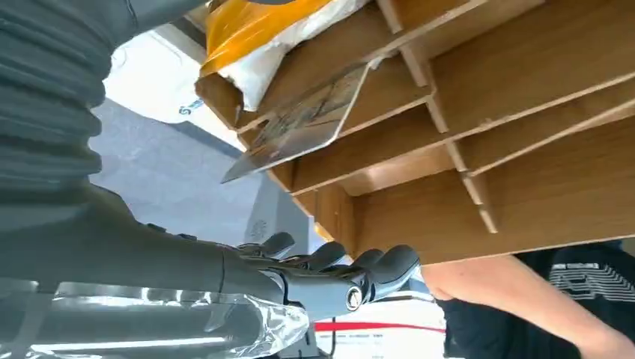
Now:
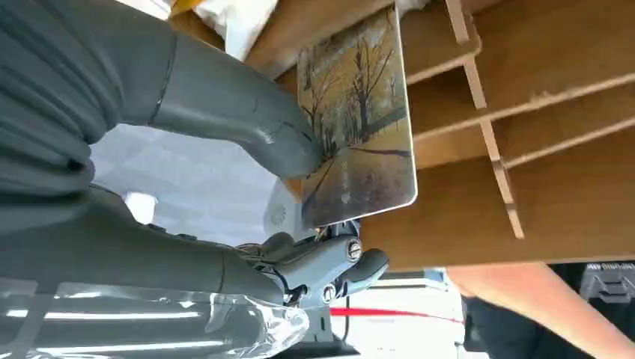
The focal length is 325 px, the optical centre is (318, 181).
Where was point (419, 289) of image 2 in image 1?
[405, 301]
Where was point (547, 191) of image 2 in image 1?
[514, 187]
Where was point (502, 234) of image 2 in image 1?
[478, 231]
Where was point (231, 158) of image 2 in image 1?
[211, 175]
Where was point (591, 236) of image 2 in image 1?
[557, 228]
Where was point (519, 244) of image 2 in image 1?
[494, 238]
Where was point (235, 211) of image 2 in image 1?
[217, 228]
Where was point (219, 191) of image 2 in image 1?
[200, 208]
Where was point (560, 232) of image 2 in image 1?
[528, 226]
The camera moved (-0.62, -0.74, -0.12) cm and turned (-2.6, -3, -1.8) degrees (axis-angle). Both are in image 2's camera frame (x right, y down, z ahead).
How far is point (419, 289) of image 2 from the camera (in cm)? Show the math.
Match in image 1: (405, 301)
Lens distortion: small
Corrected for the turn = (405, 301) rotated by (2.6, 3, 1.8) degrees = (418, 289)
Parallax in x = 418 − 419 = -1 px, too small to triangulate
Depth ≈ 537.5 cm
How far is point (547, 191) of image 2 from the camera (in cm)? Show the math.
Match in image 1: (514, 187)
Lens distortion: small
Corrected for the turn = (514, 187) rotated by (2.6, 3, 1.8) degrees = (538, 179)
Parallax in y = 179 − 191 = -12 px
Pixels from centre = 179 − 181 = -2 px
Depth = (focal length × move down − pixels from centre × move ahead) ÷ parallax = (325 × (-0.74) − (-2) × (-0.12)) ÷ (-12) = (-240.5 − 0.24) ÷ (-12) = -240.74 ÷ (-12) = 20.1 cm
